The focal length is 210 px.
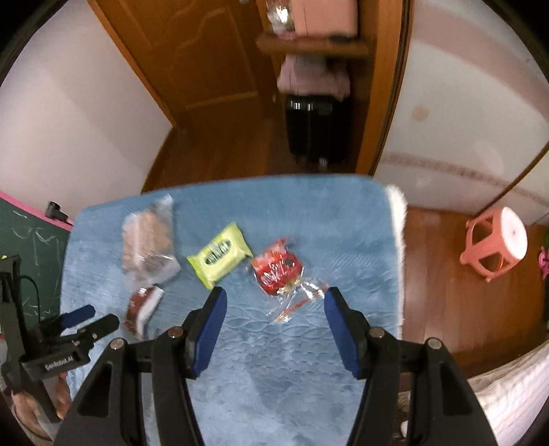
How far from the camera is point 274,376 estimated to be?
0.617ft

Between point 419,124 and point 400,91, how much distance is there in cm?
13.5

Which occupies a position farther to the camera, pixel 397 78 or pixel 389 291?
pixel 397 78

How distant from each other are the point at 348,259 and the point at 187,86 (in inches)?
54.69

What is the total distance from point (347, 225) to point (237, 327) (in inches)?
6.59

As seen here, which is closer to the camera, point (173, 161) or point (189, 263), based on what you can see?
point (189, 263)

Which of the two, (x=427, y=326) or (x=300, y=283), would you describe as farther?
(x=427, y=326)

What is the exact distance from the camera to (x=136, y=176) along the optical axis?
3.502 ft

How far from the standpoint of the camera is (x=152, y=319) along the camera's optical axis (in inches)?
9.17

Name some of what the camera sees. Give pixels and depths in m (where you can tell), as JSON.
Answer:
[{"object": "blue plush mat", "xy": [309, 213], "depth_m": 0.240}, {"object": "lime-green packet", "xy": [220, 257], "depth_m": 0.227}, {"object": "dark red packet", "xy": [139, 305], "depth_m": 0.231}, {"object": "pink plastic stool", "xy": [498, 244]}, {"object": "black suitcase", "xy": [316, 127], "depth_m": 0.779}, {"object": "green chalkboard", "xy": [27, 247]}]

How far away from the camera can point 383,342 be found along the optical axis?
0.222ft

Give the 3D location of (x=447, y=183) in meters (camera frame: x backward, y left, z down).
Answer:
(-0.635, -0.723, -0.220)

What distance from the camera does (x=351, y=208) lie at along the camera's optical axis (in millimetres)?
232

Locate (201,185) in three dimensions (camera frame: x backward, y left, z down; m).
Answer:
(-0.284, 0.106, -0.073)

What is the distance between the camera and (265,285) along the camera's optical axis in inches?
7.82

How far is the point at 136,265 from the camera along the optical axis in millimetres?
225

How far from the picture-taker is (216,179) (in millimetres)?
1120

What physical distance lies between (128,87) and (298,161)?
115.7cm
